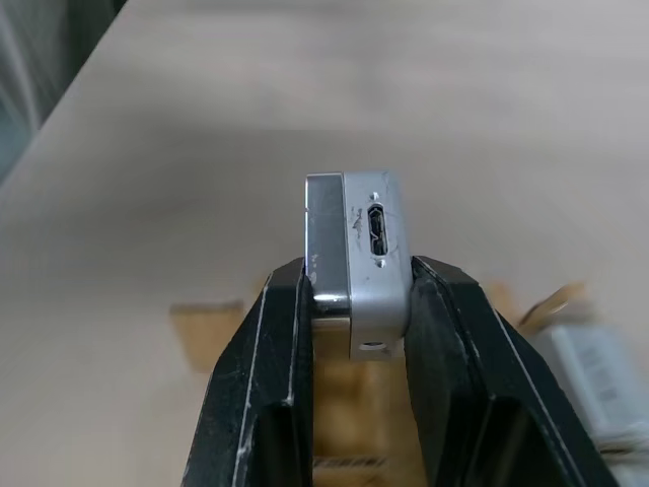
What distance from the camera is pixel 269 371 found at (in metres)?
0.06

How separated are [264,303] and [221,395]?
18mm

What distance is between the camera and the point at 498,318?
67mm

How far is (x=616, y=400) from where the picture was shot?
125mm

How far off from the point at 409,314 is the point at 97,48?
14.46 inches

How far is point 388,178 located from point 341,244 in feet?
0.07

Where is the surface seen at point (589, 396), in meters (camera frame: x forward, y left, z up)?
(0.128, -0.089, -0.051)

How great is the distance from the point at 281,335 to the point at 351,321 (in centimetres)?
2.2

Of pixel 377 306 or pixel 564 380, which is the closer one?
pixel 377 306

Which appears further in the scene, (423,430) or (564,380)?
(564,380)

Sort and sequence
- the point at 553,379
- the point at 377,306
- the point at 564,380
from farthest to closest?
the point at 564,380 > the point at 377,306 > the point at 553,379

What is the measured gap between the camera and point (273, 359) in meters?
0.06

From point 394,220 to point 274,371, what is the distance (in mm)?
45

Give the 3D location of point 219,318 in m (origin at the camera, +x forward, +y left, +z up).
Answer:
(0.129, 0.032, -0.025)

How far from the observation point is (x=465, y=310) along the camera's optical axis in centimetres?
6.8

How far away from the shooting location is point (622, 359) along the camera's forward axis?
0.13m

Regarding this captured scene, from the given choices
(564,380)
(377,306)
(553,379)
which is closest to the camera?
(553,379)

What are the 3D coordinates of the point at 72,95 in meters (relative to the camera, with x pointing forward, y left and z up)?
(0.288, 0.179, 0.105)

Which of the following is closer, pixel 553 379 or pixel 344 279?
pixel 553 379

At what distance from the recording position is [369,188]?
0.315 ft

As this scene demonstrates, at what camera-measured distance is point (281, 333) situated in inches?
2.63

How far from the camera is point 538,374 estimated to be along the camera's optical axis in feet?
0.20
